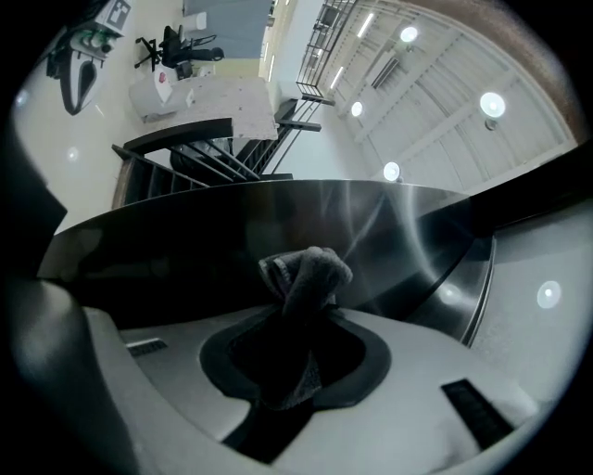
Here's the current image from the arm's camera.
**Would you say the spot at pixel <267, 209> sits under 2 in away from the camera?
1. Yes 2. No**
2

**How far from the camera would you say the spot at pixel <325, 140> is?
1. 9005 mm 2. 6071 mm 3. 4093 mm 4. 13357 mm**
3

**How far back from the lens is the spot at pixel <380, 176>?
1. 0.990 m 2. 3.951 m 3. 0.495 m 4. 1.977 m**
2

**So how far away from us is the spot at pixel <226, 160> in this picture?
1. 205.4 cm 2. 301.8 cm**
1

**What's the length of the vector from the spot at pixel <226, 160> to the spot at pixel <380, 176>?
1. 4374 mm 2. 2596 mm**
1

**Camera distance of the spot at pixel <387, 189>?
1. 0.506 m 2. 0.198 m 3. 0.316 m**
2

